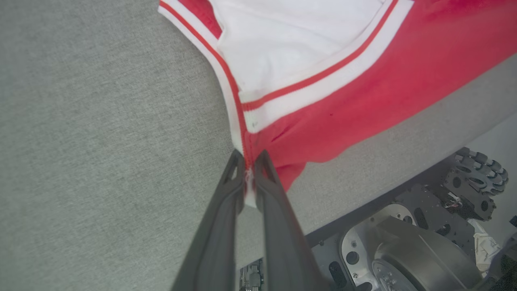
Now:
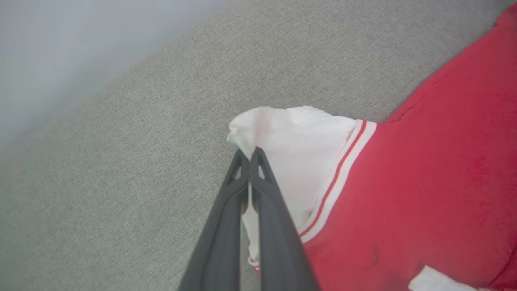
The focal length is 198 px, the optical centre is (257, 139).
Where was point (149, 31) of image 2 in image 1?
out of view
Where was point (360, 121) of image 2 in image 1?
out of view
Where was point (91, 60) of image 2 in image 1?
out of view
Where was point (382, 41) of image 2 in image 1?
out of view
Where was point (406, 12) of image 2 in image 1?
out of view
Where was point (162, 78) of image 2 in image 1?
out of view
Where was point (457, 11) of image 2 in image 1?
out of view
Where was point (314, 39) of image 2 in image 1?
out of view
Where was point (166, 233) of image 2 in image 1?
out of view
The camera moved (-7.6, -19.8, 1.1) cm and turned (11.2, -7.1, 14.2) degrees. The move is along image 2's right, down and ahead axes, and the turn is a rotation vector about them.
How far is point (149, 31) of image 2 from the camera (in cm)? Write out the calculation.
Same point in image 1: out of view, so can't triangulate
Depth ≈ 38.1 cm
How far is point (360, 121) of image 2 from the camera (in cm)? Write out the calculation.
Same point in image 1: out of view, so can't triangulate
Depth ≈ 19.8 cm
